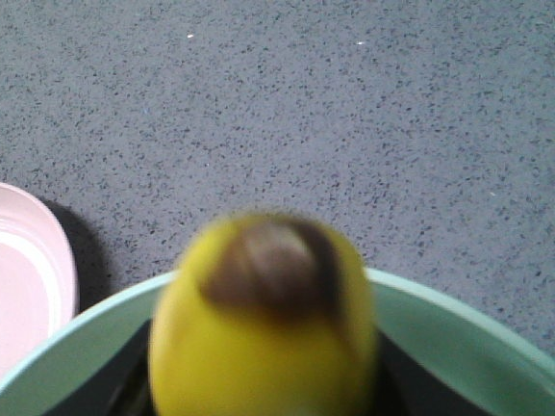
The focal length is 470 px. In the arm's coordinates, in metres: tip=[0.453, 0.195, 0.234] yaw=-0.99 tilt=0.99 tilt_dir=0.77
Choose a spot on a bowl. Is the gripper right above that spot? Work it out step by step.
Bowl: pixel (476, 385)
Going straight down, the gripper lands at: (253, 349)
Gap right in the image ≈ 0.052 m
Gap up in the image ≈ -0.007 m
Image right, in the arm's axes = (cos(yaw), sin(yaw)) = (cos(-0.99), sin(-0.99)) = (0.549, -0.836)
Image up, in the arm's axes = (-sin(yaw), cos(yaw)) = (0.836, 0.549)
Move = gap right · image right + gap up · image up = 0.052 · (0.549, -0.836) + (-0.007) · (0.836, 0.549) = (0.023, -0.047) m
Goal = tip + move = (0.453, 0.195) + (0.023, -0.047) = (0.476, 0.148) m
Distance to move = √(0.023² + (-0.047)²) = 0.052 m
Lined up (within 0.02 m)? 0.052 ≥ 0.02, so no
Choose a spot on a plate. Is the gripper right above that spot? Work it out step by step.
Plate: pixel (7, 260)
Going straight down, the gripper lands at: (253, 349)
Gap right in the image ≈ -0.168 m
Gap up in the image ≈ 0.101 m
Image right, in the arm's axes = (cos(yaw), sin(yaw)) = (cos(-0.99), sin(-0.99)) = (0.549, -0.836)
Image up, in the arm's axes = (-sin(yaw), cos(yaw)) = (0.836, 0.549)
Move = gap right · image right + gap up · image up = -0.168 · (0.549, -0.836) + 0.101 · (0.836, 0.549) = (-0.008, 0.196) m
Goal = tip + move = (0.453, 0.195) + (-0.008, 0.196) = (0.445, 0.391) m
Distance to move = √((-0.008)² + 0.196²) = 0.196 m
Lined up (within 0.02 m)? 0.196 ≥ 0.02, so no
